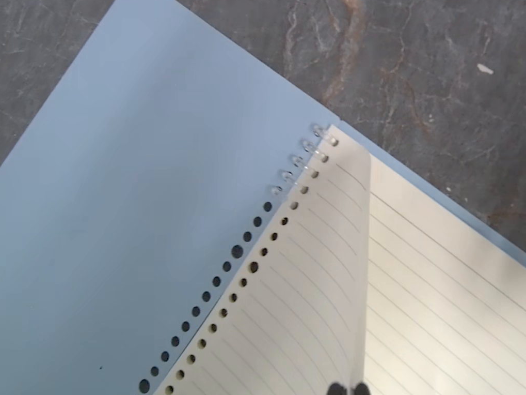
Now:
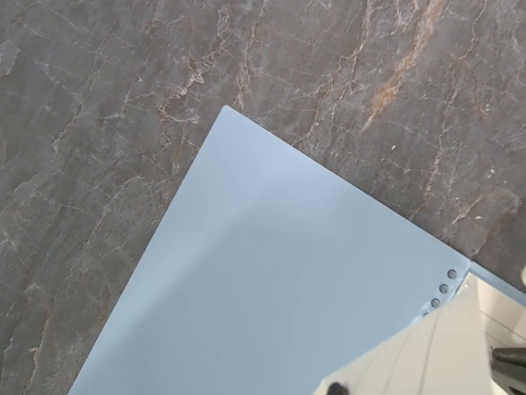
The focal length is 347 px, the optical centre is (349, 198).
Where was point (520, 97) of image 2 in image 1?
[467, 100]
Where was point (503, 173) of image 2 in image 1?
[462, 189]
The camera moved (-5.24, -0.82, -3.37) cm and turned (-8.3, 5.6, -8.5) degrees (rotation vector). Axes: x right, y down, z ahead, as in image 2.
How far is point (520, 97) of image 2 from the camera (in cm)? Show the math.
Match in image 1: (467, 100)
Lens distortion: small, but non-square pixels can throw off triangulation
Estimated depth ≈ 21.3 cm
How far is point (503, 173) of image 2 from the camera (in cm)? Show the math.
Match in image 1: (462, 189)
Lens distortion: small
Corrected for the turn = (462, 189) rotated by (8.3, -5.6, 8.5) degrees = (430, 153)
Shift in x = 430 - 503 = -73 px
Pixels from centre = 430 - 349 = 81 px
Depth = (focal length × move right - pixels from centre × move ahead) / shift = (347 × (-5.24) - 81 × (-3.37)) / (-73) = (-1818.28 - (-272.97)) / (-73) = -1545.31 / (-73) = 21.2 cm
